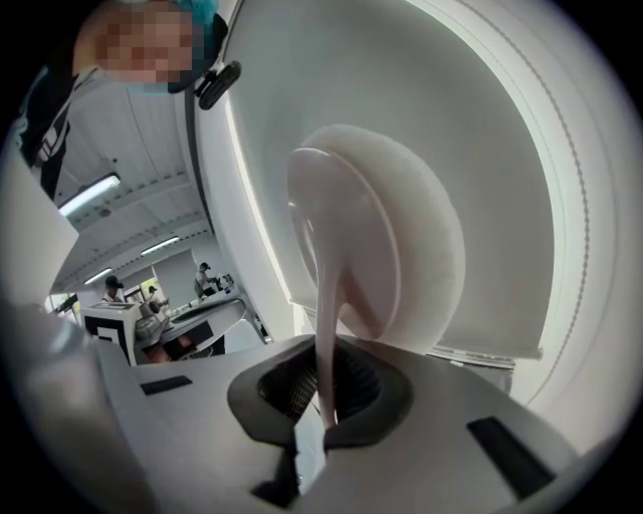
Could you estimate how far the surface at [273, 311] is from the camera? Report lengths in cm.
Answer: 71.0 centimetres.
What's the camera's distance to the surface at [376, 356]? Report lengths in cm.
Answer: 7.2 centimetres.
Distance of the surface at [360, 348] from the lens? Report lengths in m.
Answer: 0.083 metres.
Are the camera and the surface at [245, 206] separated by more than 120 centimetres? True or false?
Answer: False.
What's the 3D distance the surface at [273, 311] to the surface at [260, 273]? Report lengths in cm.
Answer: 20.1 centimetres.
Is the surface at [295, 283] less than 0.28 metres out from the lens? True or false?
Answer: False.
